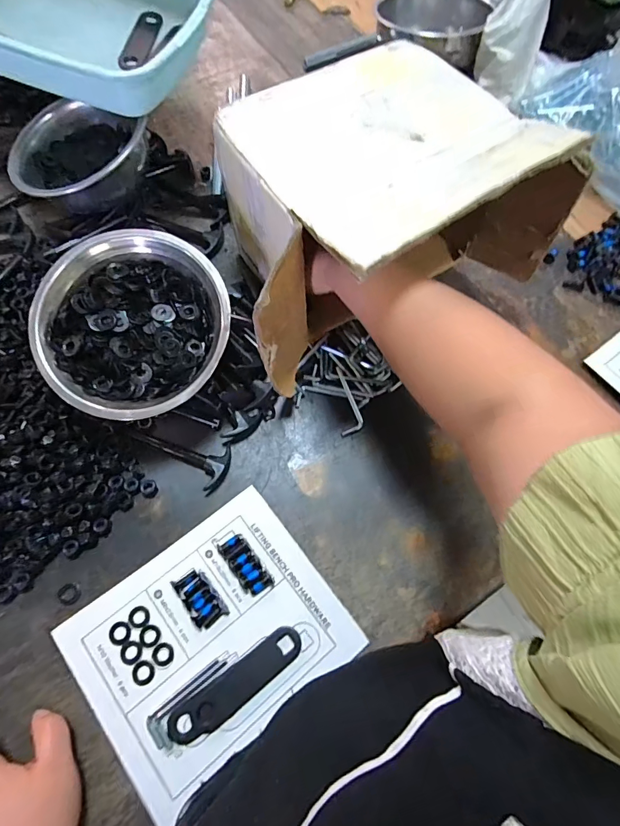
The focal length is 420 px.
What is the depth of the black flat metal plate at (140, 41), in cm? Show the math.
Edges: (156, 12), (128, 70)
Real size ≈ 8.1 cm
Size in the image = √((156 - 128)² + (70 - 12)²) = 64 px
Distance from the camera = focal length · real size / size in the image = 420 · 8.1 / 64 = 53.2 cm
